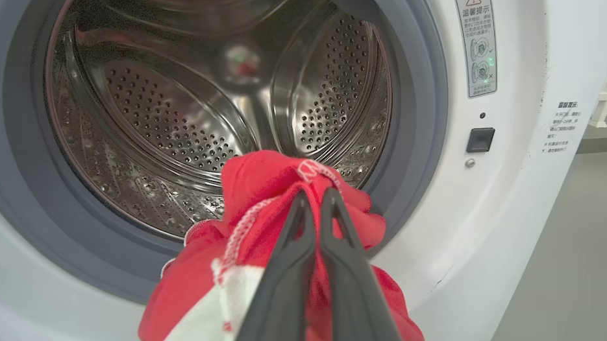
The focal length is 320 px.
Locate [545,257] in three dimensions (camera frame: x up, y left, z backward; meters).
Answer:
(-0.207, -0.570, -0.713)

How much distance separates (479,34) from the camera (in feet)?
0.664

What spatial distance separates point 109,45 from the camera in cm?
42.6

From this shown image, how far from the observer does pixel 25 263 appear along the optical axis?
24.3 cm

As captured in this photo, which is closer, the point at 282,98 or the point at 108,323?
the point at 108,323

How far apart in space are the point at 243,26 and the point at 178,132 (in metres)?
0.204

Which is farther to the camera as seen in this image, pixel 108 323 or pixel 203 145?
pixel 203 145

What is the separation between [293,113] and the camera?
569mm

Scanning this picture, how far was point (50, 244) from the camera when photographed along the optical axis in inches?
9.30

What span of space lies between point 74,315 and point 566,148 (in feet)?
1.415

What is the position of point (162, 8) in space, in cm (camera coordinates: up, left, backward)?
(22.2, 19.2, -42.3)

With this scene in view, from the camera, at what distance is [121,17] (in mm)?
410

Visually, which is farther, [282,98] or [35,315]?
[282,98]

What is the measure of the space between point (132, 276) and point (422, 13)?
29.5 centimetres

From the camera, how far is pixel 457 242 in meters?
0.299

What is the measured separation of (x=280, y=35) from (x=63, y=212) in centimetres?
37.1

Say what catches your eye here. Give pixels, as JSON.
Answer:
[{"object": "red fabric", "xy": [263, 188]}]

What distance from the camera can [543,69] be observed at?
207 millimetres
